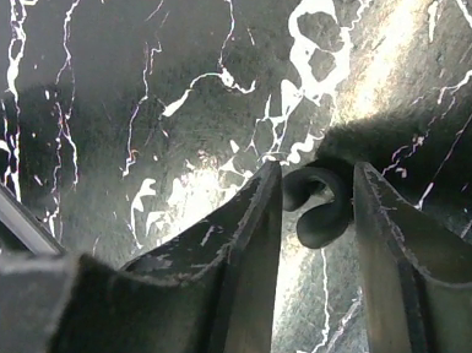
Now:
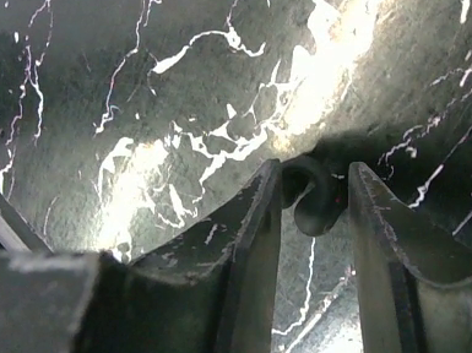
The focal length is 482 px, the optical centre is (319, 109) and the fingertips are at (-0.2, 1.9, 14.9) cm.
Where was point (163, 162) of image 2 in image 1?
[183, 198]
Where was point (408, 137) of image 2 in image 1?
[397, 158]
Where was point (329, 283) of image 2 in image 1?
[344, 304]
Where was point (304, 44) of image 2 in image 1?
[290, 77]
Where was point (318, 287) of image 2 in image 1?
[334, 308]
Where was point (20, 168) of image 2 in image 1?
[65, 213]
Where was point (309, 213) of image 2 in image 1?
[314, 231]
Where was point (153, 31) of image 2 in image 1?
[158, 78]
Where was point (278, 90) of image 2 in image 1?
[273, 122]
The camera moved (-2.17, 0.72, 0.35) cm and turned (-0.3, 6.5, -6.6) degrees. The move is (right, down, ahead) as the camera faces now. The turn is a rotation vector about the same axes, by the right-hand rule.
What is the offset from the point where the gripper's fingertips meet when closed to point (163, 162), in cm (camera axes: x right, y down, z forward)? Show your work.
Match in image 1: (183, 198)
Lens distortion: small
Corrected for the turn = (183, 198) rotated by (0.3, -6.5, 6.6) degrees = (112, 179)
Disparity in x = 112 - 163 = -51 px
Pixels from centre = 112 - 319 = -207 px
Depth = (focal length · move right - pixels from centre · move ahead) / disparity = (482 · (-2.17) - (-207) · 0.35) / (-51) = (-1045.94 - (-72.45)) / (-51) = -973.49 / (-51) = 19.1 cm
Right of the camera = (x - centre x) · depth / focal length = (163 - 319) · 19.1 / 482 = -6.2 cm
Down from the camera = (y - centre y) · depth / focal length = (162 - 109) · 19.1 / 482 = 2.1 cm
Offset = (right, down, depth) - fingertips = (-6.2, 2.1, 19.1) - (-0.2, 1.9, 14.9) = (-6.0, 0.2, 4.2) cm
Between the fingers? no
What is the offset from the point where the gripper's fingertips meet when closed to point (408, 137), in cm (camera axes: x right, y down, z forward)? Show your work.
Match in image 1: (397, 158)
Lens distortion: small
Corrected for the turn = (397, 158) rotated by (0.3, -6.5, 6.6) degrees = (336, 160)
Disparity in x = 336 - 408 = -72 px
Pixels from centre = 336 - 319 = 17 px
Depth = (focal length · move right - pixels from centre · move ahead) / disparity = (482 · (-2.17) - 17 · 0.35) / (-72) = (-1045.94 - 5.95) / (-72) = -1051.89 / (-72) = 14.6 cm
Right of the camera = (x - centre x) · depth / focal length = (408 - 319) · 14.6 / 482 = 2.7 cm
Down from the camera = (y - centre y) · depth / focal length = (137 - 109) · 14.6 / 482 = 0.8 cm
Offset = (right, down, depth) - fingertips = (2.7, 0.8, 14.6) - (-0.2, 1.9, 14.9) = (2.9, -1.1, -0.3) cm
Between the fingers? maybe
